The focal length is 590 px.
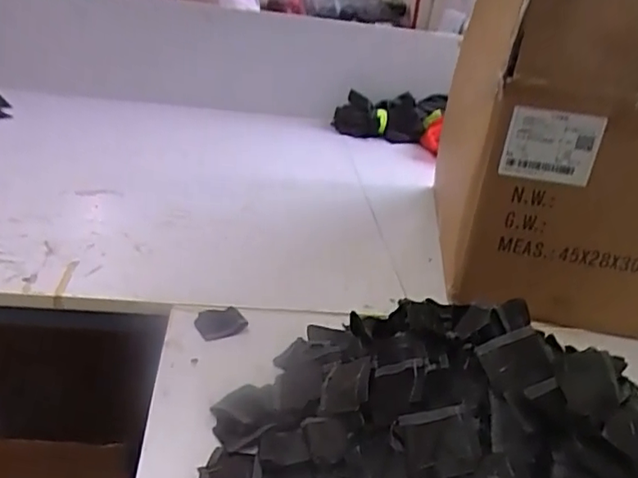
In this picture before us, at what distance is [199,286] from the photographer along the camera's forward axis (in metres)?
1.108

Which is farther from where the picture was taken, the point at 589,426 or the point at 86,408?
the point at 86,408

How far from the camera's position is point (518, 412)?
1.487 feet

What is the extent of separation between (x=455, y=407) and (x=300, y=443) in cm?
14.3

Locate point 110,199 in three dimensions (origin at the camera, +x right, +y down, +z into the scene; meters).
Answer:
(-0.370, -0.070, 1.035)

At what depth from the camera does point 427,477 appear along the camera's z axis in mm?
432

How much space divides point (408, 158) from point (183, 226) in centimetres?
72.3

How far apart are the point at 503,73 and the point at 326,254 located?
531 millimetres

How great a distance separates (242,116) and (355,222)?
0.600 m

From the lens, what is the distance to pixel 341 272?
3.756ft

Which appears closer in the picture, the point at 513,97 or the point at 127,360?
the point at 513,97

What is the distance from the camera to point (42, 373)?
1.077 meters

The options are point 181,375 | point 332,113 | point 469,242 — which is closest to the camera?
point 181,375

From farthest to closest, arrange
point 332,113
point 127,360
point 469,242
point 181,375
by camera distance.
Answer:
point 332,113
point 127,360
point 469,242
point 181,375

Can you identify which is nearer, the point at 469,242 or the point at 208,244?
the point at 469,242

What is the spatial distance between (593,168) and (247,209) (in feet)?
1.872

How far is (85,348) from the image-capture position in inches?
40.73

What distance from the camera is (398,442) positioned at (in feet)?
1.545

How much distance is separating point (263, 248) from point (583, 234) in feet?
1.860

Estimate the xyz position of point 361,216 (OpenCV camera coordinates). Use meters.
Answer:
(0.079, -0.042, 1.097)

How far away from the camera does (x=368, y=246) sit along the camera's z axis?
1.125m

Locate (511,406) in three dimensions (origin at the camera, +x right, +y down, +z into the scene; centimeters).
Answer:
(14.7, 12.8, 45.4)

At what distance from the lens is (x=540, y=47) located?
65.4cm
